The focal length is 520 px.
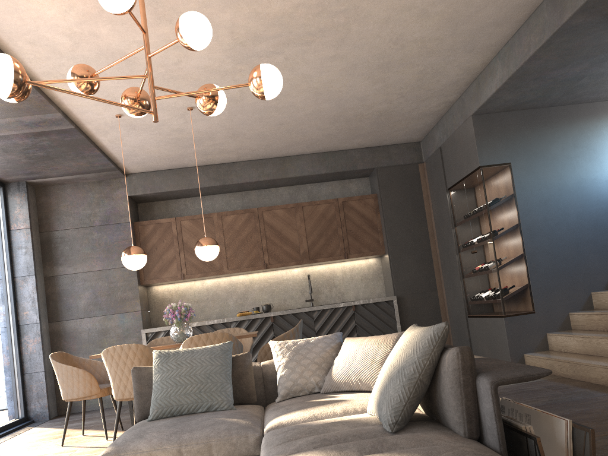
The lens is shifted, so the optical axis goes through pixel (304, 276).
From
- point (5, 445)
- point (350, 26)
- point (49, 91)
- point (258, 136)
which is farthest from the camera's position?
point (258, 136)

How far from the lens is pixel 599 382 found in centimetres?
425

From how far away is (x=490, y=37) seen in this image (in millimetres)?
4569

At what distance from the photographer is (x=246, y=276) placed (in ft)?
24.7

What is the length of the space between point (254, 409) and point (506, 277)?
3470 millimetres

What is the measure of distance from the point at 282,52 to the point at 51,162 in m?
3.30

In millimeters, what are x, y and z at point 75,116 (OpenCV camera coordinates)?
(-2200, -1538, 5041)

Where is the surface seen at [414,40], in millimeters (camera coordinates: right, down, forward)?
(933, -2000, 4443)

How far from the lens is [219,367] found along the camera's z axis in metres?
3.28

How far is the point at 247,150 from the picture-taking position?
6.76 m

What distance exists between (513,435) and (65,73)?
417 centimetres

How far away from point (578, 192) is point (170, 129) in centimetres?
446

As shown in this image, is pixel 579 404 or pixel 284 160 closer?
pixel 579 404

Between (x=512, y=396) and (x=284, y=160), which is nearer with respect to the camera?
(x=512, y=396)

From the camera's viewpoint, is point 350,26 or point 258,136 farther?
point 258,136

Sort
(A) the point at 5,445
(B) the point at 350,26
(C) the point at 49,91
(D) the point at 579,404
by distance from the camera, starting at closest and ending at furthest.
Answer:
(D) the point at 579,404 < (B) the point at 350,26 < (C) the point at 49,91 < (A) the point at 5,445

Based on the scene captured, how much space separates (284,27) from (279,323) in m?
3.91

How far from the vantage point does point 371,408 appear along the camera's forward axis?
2450 millimetres

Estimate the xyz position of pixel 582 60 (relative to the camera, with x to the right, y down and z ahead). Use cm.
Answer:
(244, -189, 460)

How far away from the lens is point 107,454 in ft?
8.65

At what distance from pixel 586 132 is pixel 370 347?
4174 mm

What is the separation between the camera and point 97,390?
185 inches

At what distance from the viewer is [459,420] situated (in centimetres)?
200
